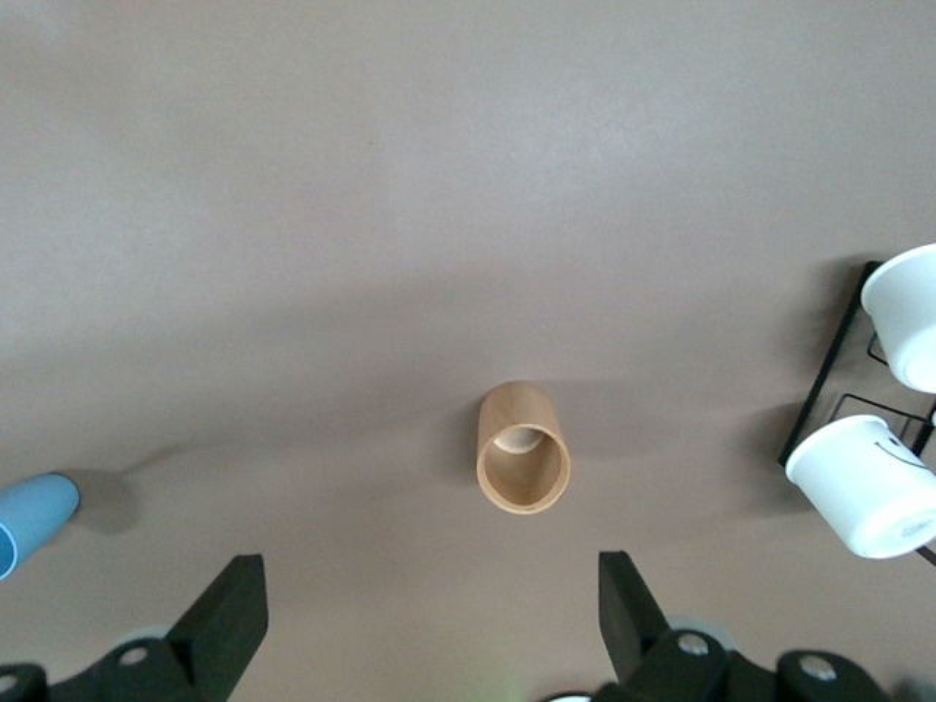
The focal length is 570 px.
<question>Must the jaws be moved left so they line up with the white cup at x=863, y=478? (yes/no)</question>
<answer>no</answer>
<question>What's the forward offset of the white cup at x=863, y=478 from the fingertips along the tool axis? Report lengths in m. Answer in a sentence.</question>
<answer>Measured along the approach axis, the fingertips are short of the white cup at x=863, y=478 by 0.277 metres.</answer>
